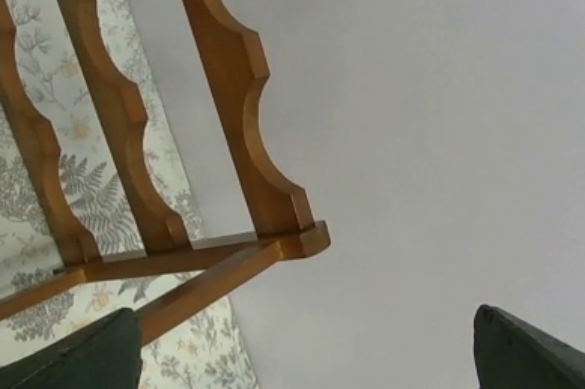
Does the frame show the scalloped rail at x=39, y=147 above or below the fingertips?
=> Above.
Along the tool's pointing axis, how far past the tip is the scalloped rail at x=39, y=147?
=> 0.284m.
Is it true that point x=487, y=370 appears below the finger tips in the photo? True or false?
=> True.
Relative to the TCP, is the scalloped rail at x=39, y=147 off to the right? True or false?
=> False.
